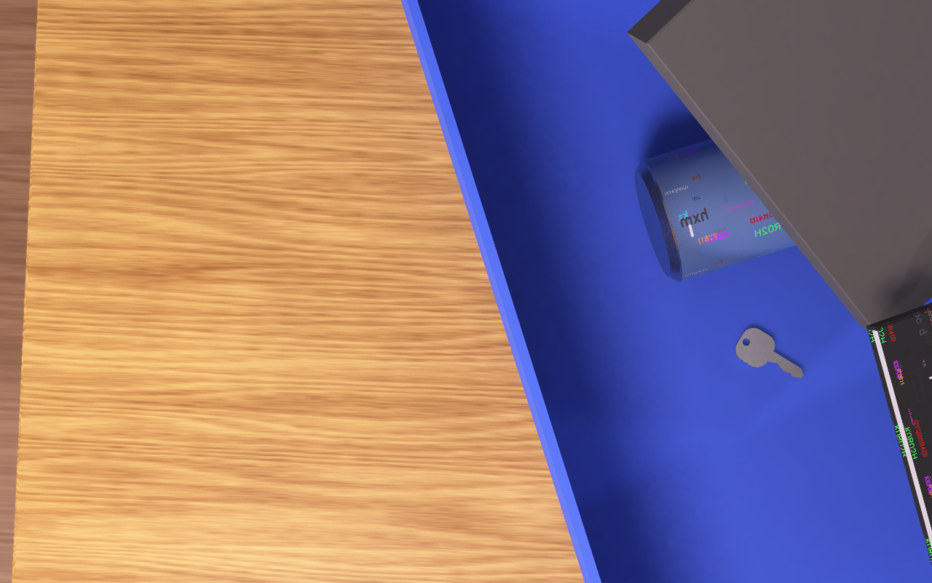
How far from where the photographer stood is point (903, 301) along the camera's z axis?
0.791 metres

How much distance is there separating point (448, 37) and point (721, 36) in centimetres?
19.6

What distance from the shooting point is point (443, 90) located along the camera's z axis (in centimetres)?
73.4

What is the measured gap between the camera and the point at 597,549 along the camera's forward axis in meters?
0.847

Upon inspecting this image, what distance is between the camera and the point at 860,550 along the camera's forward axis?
84.7 centimetres

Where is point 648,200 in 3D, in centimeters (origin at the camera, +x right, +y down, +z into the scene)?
(9.3, -4.7, 80.3)

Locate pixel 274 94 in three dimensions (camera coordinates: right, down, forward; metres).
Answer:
(-0.104, -0.107, 0.854)

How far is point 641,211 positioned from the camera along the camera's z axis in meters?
0.850

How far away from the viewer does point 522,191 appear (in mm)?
850

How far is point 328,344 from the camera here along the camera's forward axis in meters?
0.852

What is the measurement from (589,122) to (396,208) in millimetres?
115

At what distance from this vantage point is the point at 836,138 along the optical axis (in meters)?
0.742

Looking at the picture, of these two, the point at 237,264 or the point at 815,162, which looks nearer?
the point at 815,162

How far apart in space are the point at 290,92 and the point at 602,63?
171mm

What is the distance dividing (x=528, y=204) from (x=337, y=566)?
0.729 ft

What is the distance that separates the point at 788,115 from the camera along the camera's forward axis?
72.8 centimetres

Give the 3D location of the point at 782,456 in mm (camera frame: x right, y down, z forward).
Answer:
(171, 89, 848)

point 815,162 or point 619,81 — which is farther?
point 619,81

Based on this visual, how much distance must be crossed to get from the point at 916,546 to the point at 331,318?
13.38 inches

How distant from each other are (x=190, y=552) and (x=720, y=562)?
28.7cm
